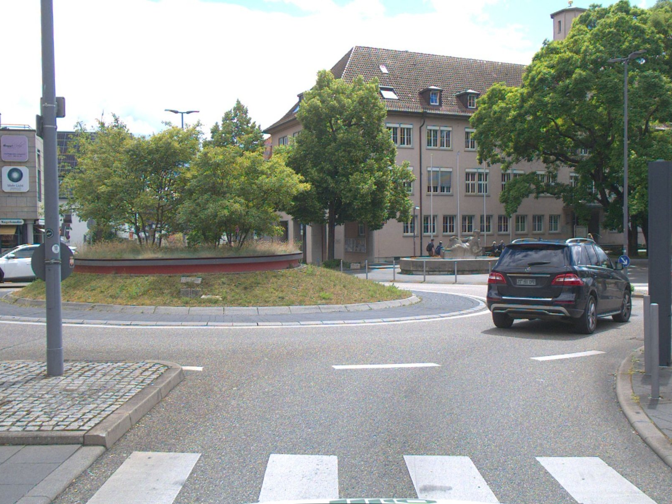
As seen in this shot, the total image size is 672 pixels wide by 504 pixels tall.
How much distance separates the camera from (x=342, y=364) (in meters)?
9.00

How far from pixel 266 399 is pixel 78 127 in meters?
44.1

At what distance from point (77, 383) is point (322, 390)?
251cm

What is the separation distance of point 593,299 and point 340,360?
5893 millimetres

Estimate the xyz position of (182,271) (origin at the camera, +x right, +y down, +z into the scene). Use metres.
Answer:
(-3.97, 0.48, 17.70)

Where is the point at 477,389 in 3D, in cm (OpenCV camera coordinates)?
(158, 147, 757)

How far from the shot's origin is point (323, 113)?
42.4m

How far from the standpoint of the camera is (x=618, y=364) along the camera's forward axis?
9.28 m

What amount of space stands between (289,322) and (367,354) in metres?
4.59

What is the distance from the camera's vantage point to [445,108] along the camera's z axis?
57165 millimetres

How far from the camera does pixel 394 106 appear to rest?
179 feet

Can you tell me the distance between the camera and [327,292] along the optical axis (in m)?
17.9

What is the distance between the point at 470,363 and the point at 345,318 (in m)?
6.11

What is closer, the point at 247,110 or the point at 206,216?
the point at 206,216

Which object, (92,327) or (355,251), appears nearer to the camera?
(92,327)

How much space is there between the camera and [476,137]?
48691 mm

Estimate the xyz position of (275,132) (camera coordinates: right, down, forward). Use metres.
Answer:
(-5.57, -10.52, 62.51)

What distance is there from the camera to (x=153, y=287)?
54.9ft

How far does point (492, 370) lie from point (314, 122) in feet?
118

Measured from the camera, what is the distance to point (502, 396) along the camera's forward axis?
719cm

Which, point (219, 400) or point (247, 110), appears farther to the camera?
point (247, 110)

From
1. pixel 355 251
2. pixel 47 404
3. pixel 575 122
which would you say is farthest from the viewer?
pixel 355 251

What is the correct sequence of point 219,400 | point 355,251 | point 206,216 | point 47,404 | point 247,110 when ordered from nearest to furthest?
point 47,404 → point 219,400 → point 206,216 → point 355,251 → point 247,110
